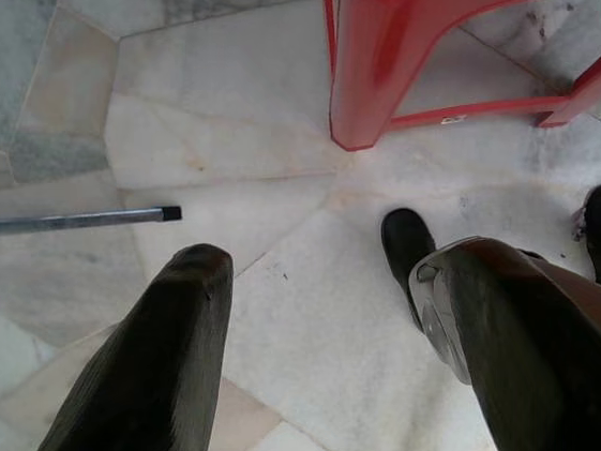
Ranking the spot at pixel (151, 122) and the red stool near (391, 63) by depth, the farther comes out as the spot at pixel (151, 122).
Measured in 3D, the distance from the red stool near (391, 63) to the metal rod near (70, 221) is 44.6 centimetres.
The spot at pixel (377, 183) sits 64.6 centimetres from the camera.
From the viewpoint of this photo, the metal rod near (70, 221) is 55.6 centimetres away.
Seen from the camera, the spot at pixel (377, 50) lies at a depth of 29.8 centimetres.
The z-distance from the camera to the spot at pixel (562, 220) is 62.6 centimetres.
